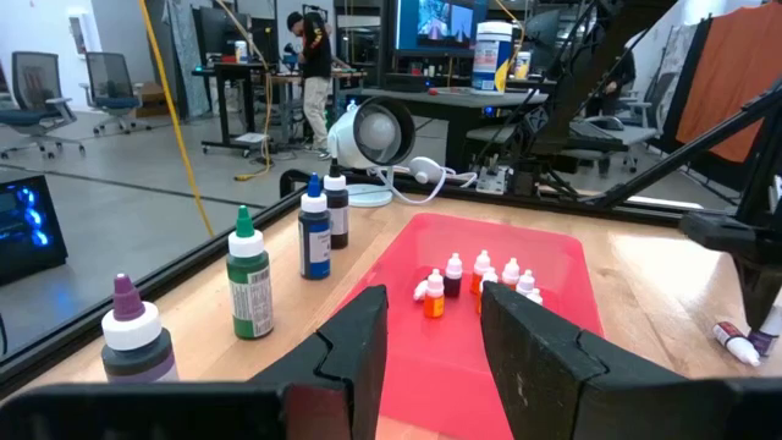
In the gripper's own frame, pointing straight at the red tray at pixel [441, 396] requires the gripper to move down.
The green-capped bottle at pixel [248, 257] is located 24.6 cm from the end effector's fingertips.
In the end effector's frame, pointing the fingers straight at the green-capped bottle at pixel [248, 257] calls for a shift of 12.9 cm left and 7.8 cm down.
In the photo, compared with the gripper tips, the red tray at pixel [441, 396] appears lower.
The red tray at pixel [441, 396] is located 18.2 cm from the end effector's fingertips.
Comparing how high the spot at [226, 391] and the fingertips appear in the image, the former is lower.
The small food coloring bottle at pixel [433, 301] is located 27.8 cm from the end effector's fingertips.
